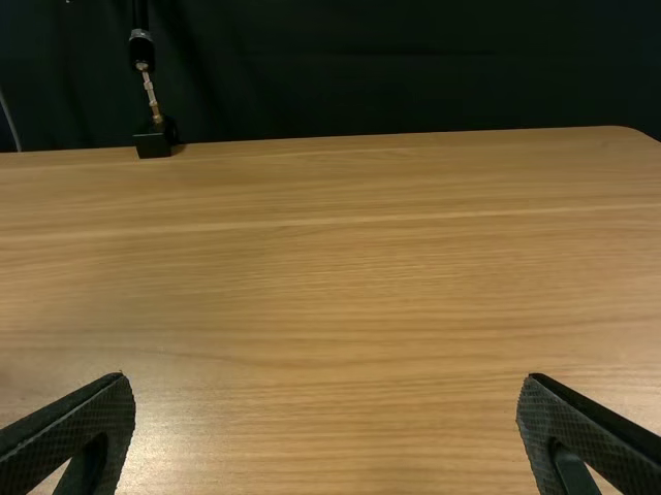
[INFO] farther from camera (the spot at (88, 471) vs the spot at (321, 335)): the spot at (321, 335)
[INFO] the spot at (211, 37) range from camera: 629 millimetres
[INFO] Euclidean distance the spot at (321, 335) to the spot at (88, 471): 219 millimetres
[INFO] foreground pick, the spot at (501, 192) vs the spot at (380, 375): the spot at (380, 375)
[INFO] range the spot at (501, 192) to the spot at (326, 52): 364 millimetres
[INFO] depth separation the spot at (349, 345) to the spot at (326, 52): 345 millimetres
